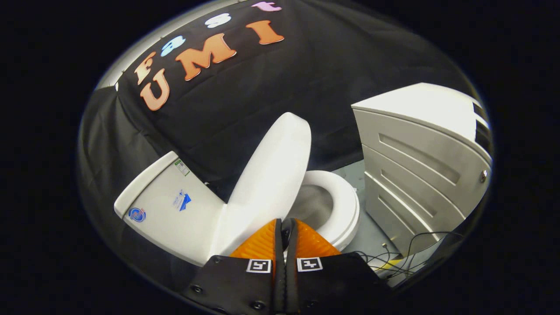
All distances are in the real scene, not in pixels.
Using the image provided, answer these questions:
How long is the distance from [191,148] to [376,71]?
169.1cm

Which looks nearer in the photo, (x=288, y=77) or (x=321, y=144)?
(x=288, y=77)

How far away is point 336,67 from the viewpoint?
0.694 meters

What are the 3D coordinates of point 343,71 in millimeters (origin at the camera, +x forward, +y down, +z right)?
(716, -693, 410)

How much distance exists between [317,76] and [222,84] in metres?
0.653

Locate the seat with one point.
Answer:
(345,205)

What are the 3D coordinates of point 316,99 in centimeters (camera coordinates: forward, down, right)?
(85.3, -46.6, 21.9)

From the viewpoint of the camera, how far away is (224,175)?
3.932ft

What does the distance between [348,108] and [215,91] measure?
952 mm

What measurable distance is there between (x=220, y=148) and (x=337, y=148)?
935 mm

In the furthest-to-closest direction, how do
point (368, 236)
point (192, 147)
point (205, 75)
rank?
1. point (192, 147)
2. point (205, 75)
3. point (368, 236)

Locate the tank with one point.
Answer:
(170, 210)

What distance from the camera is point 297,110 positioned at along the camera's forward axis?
90.0cm

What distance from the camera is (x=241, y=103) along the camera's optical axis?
0.862 m

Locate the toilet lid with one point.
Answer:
(271, 175)

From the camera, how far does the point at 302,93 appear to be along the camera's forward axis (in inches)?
32.94

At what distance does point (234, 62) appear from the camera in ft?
2.253

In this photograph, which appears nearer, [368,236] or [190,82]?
[368,236]

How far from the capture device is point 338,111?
896mm

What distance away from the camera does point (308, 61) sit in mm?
708
